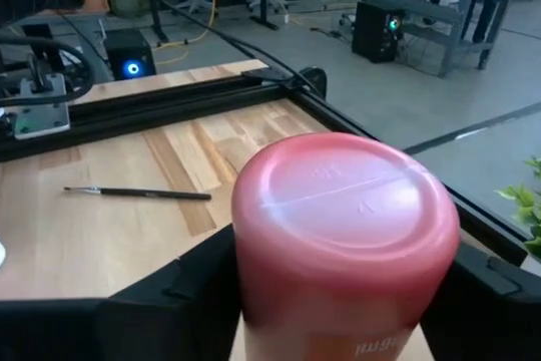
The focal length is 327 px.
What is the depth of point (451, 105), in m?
2.411
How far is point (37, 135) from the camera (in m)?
0.348
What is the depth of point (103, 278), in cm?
23.5
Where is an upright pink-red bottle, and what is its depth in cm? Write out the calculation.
Location: (345, 241)
Opposite edges: (236, 246), (457, 246)
Size in the image = 457 - 236 = 221 px
Real size ~ 4.5 cm
Depth = focal length * real size / size in the image = 327 * 4.5 / 221 = 6.7 cm
